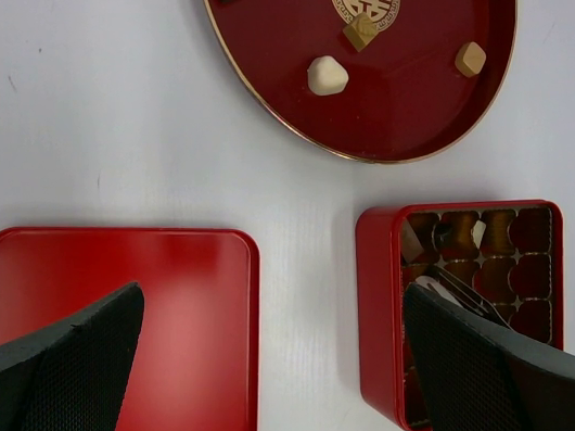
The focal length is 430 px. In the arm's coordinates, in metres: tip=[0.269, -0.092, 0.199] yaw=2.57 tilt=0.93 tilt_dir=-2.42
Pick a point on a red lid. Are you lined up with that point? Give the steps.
Red lid: pixel (188, 417)
Going straight down, the gripper lands at: (189, 265)
Gap right in the picture ≈ -0.001 m
Gap up in the picture ≈ -0.117 m
Picture right, in the arm's axes = (cos(yaw), sin(yaw)) = (cos(2.57), sin(2.57)) = (-0.841, 0.541)
Picture up, in the arm's axes = (-sin(yaw), cos(yaw)) = (-0.541, -0.841)
Move = gap right × picture right + gap up × picture up = -0.001 × (-0.841, 0.541) + (-0.117) × (-0.541, -0.841) = (0.064, 0.098) m
Target = tip + move = (0.269, -0.092) + (0.064, 0.098) = (0.333, 0.006) m
Distance to move = √(0.064² + 0.098²) = 0.117 m
Lined up (within 0.02 m)? 0.117 ≥ 0.02, so no
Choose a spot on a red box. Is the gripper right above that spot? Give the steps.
Red box: pixel (525, 227)
Going straight down, the gripper lands at: (189, 265)
Gap right in the picture ≈ 0.299 m
Gap up in the picture ≈ 0.032 m
Picture right, in the arm's axes = (cos(yaw), sin(yaw)) = (cos(2.57), sin(2.57)) = (-0.841, 0.541)
Picture up, in the arm's axes = (-sin(yaw), cos(yaw)) = (-0.541, -0.841)
Move = gap right × picture right + gap up × picture up = 0.299 × (-0.841, 0.541) + 0.032 × (-0.541, -0.841) = (-0.269, 0.135) m
Target = tip + move = (0.269, -0.092) + (-0.269, 0.135) = (0.000, 0.043) m
Distance to move = √((-0.269)² + 0.135²) = 0.301 m
Lined up (within 0.02 m)? 0.301 ≥ 0.02, so no
